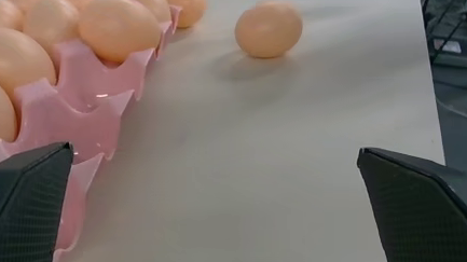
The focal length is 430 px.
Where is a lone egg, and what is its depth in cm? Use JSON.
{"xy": [270, 30], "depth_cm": 25.9}
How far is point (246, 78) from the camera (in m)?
0.272
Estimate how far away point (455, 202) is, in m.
0.067
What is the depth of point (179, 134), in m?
0.233
